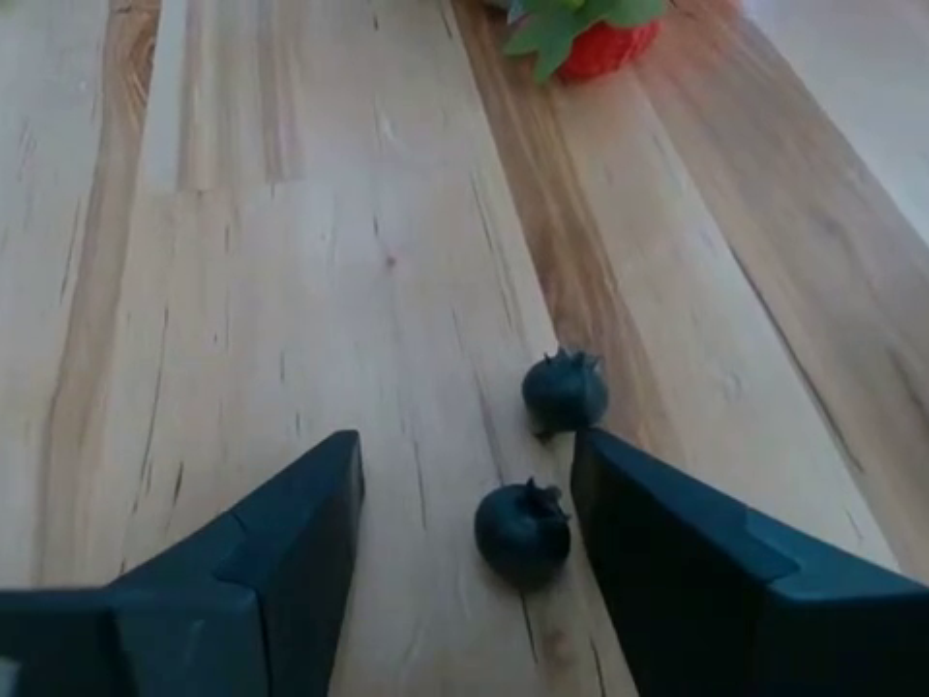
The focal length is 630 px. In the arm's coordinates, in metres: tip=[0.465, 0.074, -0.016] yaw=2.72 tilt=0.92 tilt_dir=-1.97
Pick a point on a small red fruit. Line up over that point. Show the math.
Small red fruit: at (606, 49)
Going straight down, the gripper lands at: (468, 461)
Error right in the image ≈ 0.039 m
Error up in the image ≈ 0.105 m
Image right, in the arm's axes = (cos(yaw), sin(yaw)) = (cos(2.72), sin(2.72)) = (-0.912, 0.409)
Image up, in the arm's axes = (-sin(yaw), cos(yaw)) = (-0.409, -0.912)
Move = error right × image right + error up × image up = 0.039 × (-0.912, 0.409) + 0.105 × (-0.409, -0.912) = (-0.079, -0.080) m
Target = tip + move = (0.465, 0.074) + (-0.079, -0.080) = (0.386, -0.006) m
Distance to move = √((-0.079)² + (-0.080)²) = 0.112 m
Lined up before moving (within 0.02 m)? 0.112 ≥ 0.02, so no
